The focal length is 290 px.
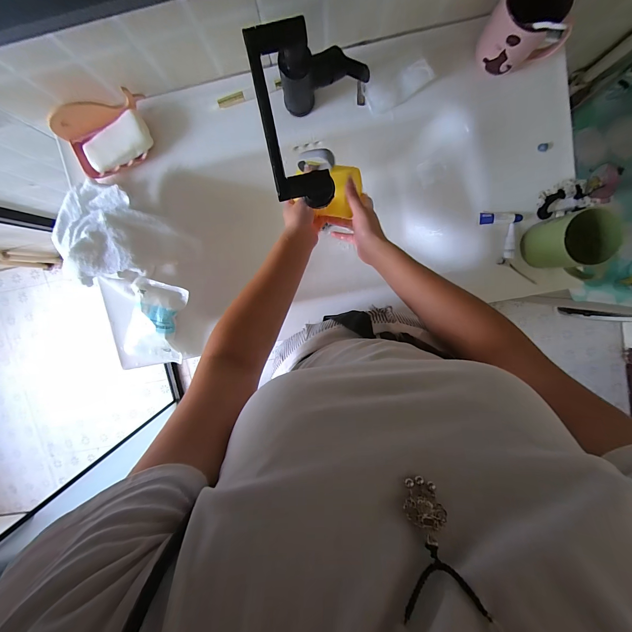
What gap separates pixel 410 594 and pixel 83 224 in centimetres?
64.9

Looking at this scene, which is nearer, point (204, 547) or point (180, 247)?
point (204, 547)

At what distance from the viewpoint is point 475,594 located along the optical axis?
4.33 inches

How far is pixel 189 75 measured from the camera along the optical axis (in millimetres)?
478

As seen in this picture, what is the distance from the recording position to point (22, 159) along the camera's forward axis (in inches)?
24.49

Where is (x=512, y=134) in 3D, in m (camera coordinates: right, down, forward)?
(0.336, -0.310, 0.498)

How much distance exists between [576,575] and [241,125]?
2.354 ft

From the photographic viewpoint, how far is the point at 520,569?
0.371 feet

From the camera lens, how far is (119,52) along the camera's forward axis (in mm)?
411

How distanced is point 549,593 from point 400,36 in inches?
26.28

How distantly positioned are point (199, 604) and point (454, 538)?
109 millimetres

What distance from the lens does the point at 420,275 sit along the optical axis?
0.402 meters

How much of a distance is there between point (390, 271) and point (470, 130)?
0.309 meters

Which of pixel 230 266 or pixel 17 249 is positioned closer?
pixel 230 266

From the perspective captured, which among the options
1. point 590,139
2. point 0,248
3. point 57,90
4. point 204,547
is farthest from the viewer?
point 0,248

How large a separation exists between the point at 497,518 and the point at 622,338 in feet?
5.954

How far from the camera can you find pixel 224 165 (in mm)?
598

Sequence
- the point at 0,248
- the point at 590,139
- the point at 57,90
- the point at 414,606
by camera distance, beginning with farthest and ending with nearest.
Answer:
the point at 0,248, the point at 590,139, the point at 57,90, the point at 414,606

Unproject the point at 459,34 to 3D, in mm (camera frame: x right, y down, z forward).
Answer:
(233, -458, 475)

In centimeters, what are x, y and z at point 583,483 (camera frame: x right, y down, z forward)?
(12.6, 7.9, 13.8)

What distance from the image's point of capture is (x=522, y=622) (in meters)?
0.103

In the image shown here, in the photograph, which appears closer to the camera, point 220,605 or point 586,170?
point 220,605

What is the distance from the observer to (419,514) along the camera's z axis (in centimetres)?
13.5
